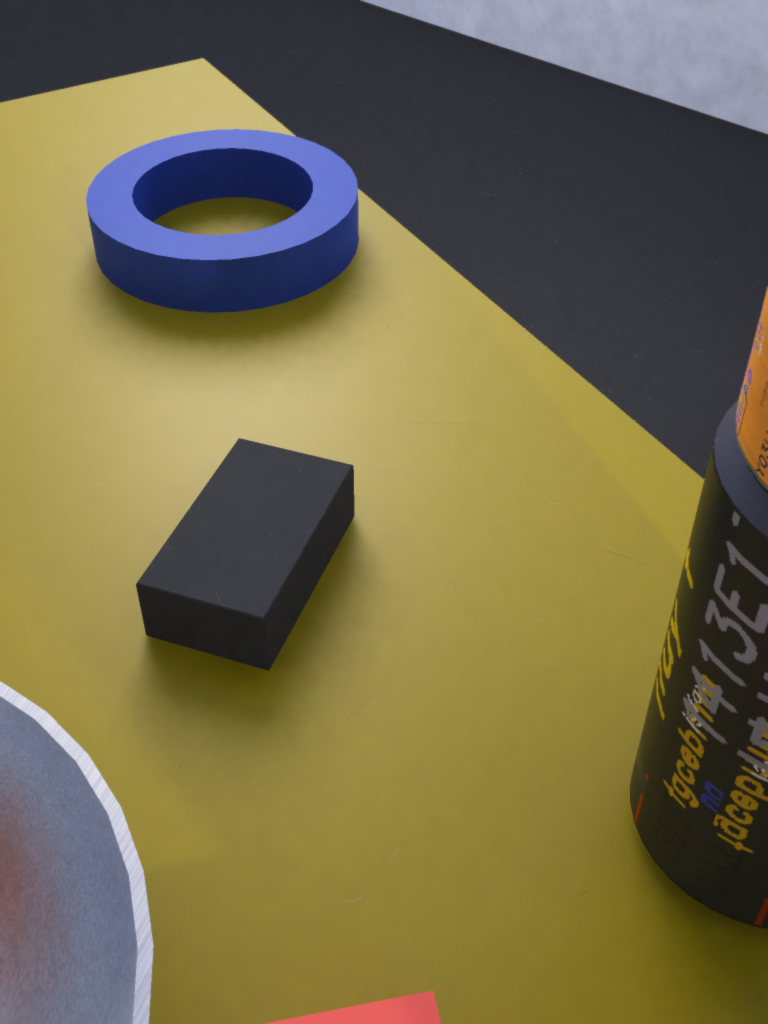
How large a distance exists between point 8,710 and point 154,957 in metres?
0.07

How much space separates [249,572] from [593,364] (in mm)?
1645

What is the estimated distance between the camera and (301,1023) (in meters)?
0.22

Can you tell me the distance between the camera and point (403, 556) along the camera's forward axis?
0.38m

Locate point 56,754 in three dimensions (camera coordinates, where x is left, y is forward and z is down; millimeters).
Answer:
(74, 268, 55)

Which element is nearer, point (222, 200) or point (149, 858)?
point (149, 858)

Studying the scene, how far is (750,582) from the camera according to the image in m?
0.22

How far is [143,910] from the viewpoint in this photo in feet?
0.78

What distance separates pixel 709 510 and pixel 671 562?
0.480 ft

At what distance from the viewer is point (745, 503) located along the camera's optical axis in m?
0.22

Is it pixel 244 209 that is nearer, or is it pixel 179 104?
pixel 244 209

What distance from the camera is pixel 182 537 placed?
350 mm

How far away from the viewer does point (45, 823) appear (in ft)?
0.90

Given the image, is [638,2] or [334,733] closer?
[334,733]

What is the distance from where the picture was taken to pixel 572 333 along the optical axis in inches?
78.14

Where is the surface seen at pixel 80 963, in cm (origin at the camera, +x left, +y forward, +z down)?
(6.5, 25.4, 9.6)

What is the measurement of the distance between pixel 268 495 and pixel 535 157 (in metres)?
2.23

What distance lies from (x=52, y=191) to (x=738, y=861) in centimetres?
43.1

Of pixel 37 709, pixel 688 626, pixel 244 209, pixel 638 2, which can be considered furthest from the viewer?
pixel 638 2

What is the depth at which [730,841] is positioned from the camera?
0.27 m

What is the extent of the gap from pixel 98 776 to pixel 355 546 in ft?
0.46

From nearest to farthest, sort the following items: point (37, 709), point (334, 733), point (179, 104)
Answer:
point (37, 709)
point (334, 733)
point (179, 104)

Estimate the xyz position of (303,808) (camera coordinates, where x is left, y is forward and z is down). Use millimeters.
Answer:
(21, 309, 77)
